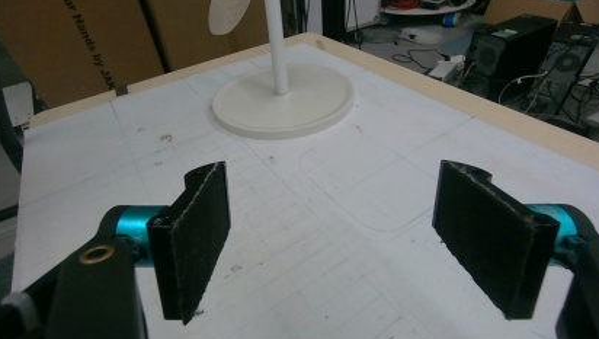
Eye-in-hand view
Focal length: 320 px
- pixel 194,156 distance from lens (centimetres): 38.6
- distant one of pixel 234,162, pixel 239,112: pixel 239,112
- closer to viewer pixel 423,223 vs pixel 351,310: pixel 351,310
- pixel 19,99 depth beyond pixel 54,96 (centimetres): 32.4
